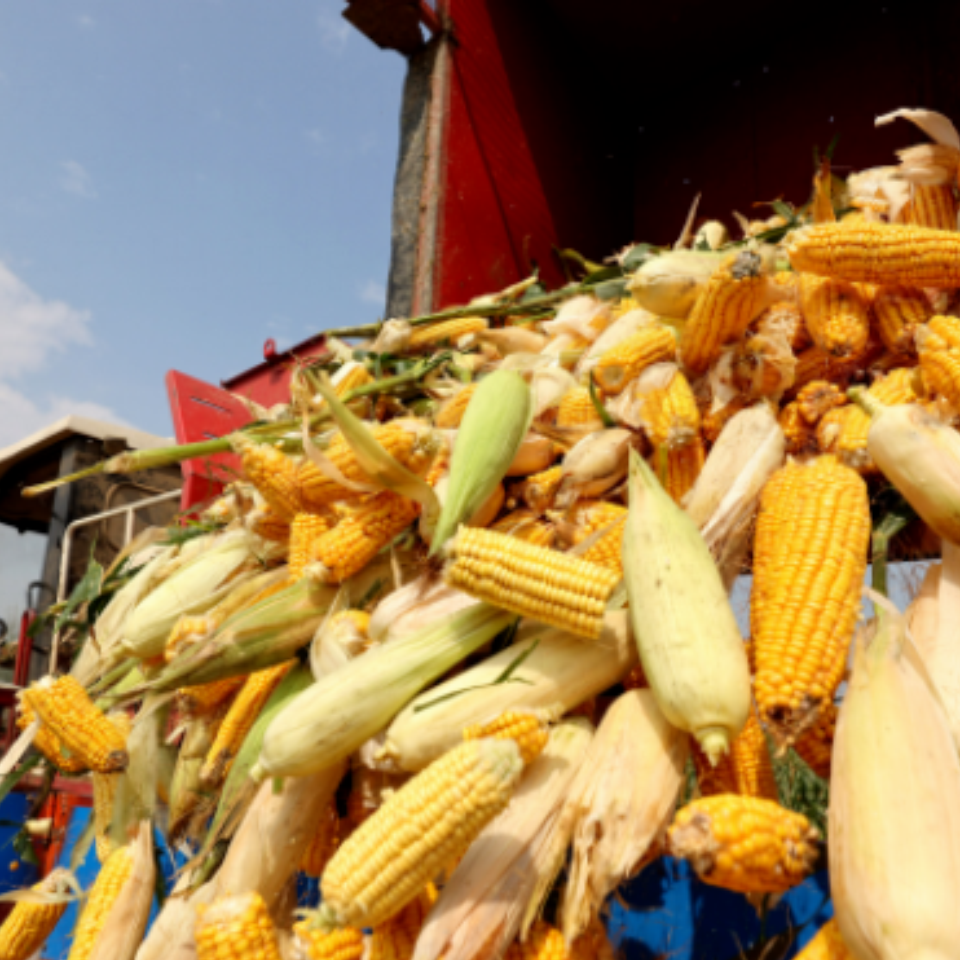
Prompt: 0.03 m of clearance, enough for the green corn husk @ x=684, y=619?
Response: no

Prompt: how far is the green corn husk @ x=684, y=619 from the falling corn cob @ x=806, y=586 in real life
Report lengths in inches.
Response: 3.5 in

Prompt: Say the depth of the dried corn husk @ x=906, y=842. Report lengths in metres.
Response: 0.482 m

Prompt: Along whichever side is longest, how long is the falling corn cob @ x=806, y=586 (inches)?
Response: 7.1 in

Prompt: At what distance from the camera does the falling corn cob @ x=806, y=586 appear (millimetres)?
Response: 610 mm

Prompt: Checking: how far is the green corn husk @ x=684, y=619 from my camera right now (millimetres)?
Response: 590 mm

